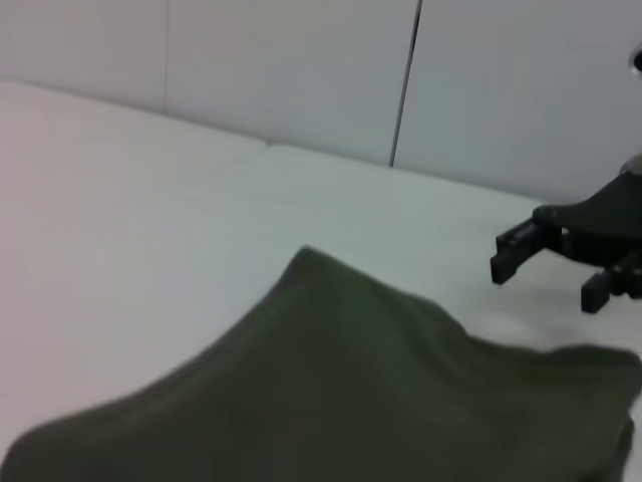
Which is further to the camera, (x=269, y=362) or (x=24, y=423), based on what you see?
(x=269, y=362)

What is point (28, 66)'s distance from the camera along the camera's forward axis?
102.5 cm

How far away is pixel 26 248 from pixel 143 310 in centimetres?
13.8

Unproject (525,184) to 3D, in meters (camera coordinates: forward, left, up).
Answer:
(0.797, -0.273, 0.079)

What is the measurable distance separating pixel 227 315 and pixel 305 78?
1.675 ft

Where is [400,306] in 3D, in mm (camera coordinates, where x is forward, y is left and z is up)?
(467, -66, -47)

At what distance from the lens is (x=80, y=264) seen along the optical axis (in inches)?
19.10

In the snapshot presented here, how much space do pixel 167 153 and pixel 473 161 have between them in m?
0.40

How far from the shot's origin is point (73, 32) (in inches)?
38.21

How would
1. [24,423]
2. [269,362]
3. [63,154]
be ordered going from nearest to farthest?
[24,423] → [269,362] → [63,154]

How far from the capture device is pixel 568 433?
35.4 centimetres

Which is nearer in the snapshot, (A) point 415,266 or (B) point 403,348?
(B) point 403,348

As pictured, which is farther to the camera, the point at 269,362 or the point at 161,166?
the point at 161,166

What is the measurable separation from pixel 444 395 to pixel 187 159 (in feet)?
1.68

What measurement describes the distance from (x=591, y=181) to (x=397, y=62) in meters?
0.29

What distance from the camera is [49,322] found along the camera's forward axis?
0.41 metres

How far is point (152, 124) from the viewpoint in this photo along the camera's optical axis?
0.91 metres

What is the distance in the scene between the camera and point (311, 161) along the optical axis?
0.84 metres

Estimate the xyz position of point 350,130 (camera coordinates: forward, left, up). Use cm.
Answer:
(86.1, -5.1, 16.2)

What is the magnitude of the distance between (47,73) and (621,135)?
2.841 feet

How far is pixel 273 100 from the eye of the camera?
0.89 meters

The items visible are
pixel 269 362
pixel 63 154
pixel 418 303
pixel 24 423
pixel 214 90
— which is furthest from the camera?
pixel 214 90

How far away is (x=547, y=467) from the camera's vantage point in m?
0.33
